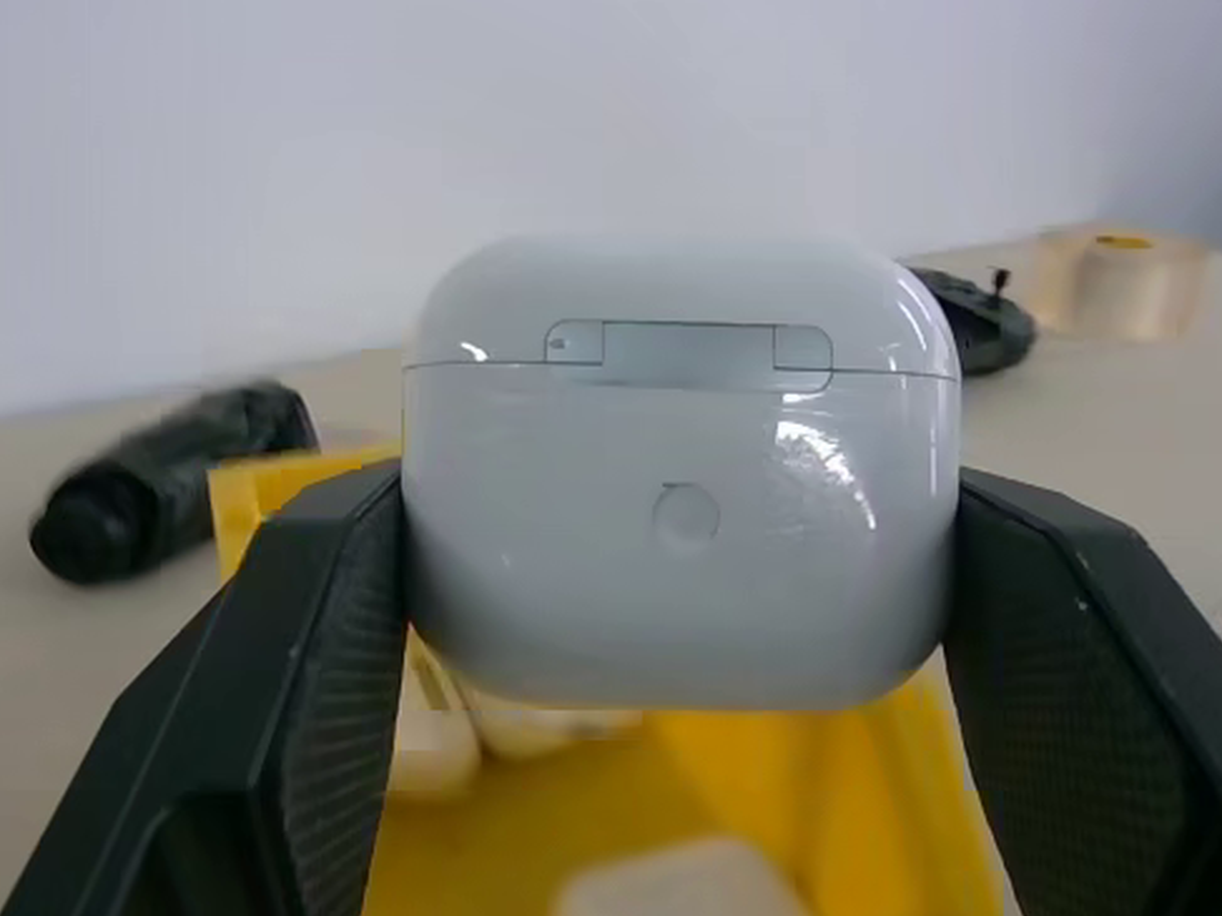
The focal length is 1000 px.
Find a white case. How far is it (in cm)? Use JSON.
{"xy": [683, 455], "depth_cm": 8.8}
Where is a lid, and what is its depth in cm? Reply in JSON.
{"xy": [533, 297], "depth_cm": 9.0}
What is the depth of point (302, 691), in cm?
6.4
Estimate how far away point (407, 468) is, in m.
0.093
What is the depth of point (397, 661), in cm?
9.0
